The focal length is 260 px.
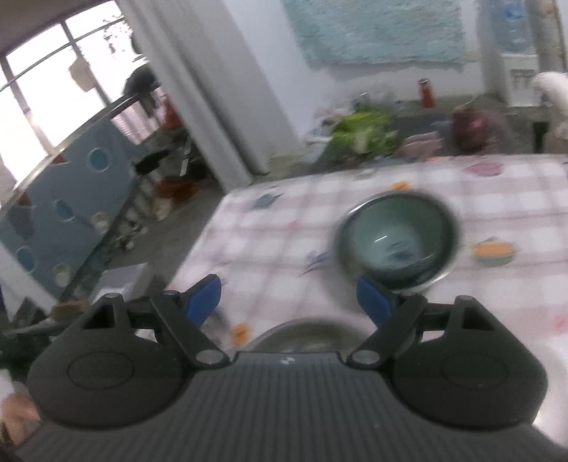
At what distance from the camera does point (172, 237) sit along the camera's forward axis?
180.4cm

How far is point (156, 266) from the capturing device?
162.4 centimetres

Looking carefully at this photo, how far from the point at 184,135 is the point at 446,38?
211.0cm

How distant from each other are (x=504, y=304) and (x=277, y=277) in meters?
0.32

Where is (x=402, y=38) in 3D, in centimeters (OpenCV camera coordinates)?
(79.3, -121.5, 141.3)

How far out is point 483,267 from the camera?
25.1 centimetres

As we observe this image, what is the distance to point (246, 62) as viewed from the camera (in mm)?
1472

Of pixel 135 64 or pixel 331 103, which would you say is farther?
pixel 135 64

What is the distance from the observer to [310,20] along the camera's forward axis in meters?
1.58

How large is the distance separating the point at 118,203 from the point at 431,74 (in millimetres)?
2781

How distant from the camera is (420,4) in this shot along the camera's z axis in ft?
3.83

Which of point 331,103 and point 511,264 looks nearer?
point 511,264

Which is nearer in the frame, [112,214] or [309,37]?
[309,37]

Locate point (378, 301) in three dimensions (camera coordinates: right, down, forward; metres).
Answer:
(0.035, 0.034, 0.095)

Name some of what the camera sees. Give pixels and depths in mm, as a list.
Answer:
- red bottle [426,93]: 1485 mm
- green ceramic bowl [398,236]: 341 mm
- curtain [213,89]: 1498 mm
- checked tablecloth [284,227]: 484 mm

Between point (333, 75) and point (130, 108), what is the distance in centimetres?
194.9

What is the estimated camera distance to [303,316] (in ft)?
1.07

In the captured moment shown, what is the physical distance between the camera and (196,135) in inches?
62.28
